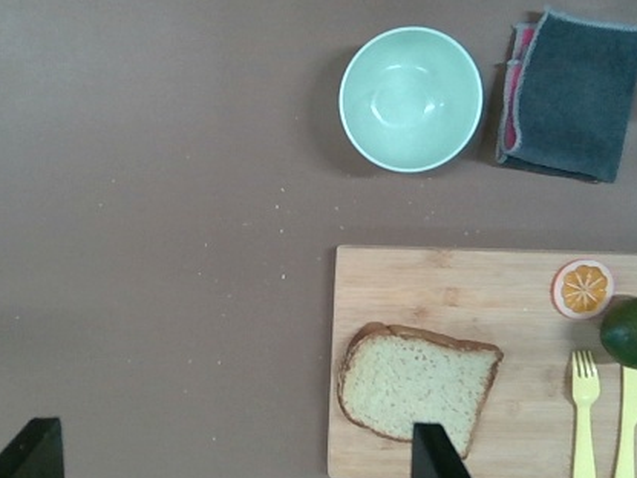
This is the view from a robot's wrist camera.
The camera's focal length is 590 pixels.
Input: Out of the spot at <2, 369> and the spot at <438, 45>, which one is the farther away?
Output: the spot at <2, 369>
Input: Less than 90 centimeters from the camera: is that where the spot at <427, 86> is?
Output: yes
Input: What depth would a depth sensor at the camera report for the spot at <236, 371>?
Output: 59.4 centimeters
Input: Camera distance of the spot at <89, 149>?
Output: 54.5 centimeters
